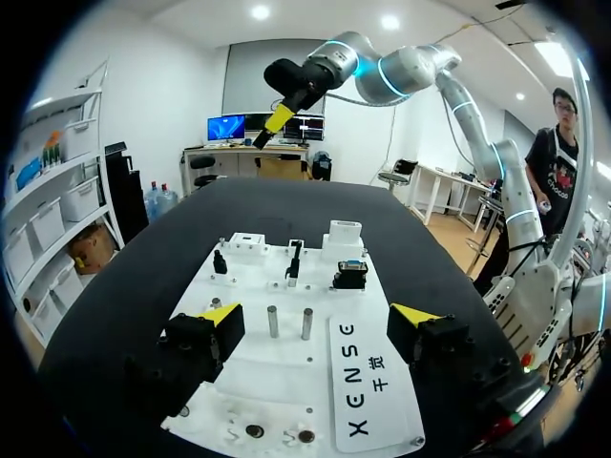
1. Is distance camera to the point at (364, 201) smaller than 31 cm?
No.
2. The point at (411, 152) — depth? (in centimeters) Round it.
I'd say 253 cm.
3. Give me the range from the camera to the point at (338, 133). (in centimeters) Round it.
Looks like 276 cm.
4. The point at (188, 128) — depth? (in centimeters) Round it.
Estimated at 214 cm.
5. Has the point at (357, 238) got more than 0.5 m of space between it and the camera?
No.
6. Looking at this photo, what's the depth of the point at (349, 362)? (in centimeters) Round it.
Maybe 15 cm.
